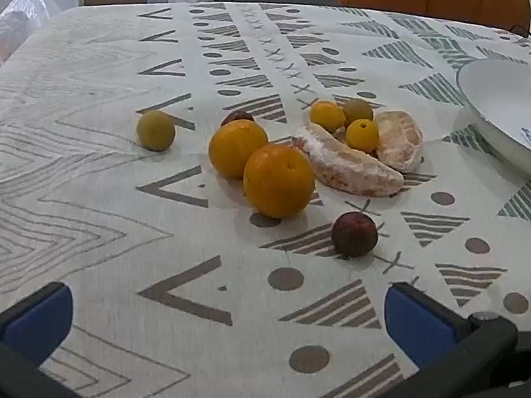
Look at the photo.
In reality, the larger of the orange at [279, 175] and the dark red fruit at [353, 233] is the orange.
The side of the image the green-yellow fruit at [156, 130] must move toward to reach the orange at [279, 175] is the right.
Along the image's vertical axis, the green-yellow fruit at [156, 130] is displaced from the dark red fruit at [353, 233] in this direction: up.
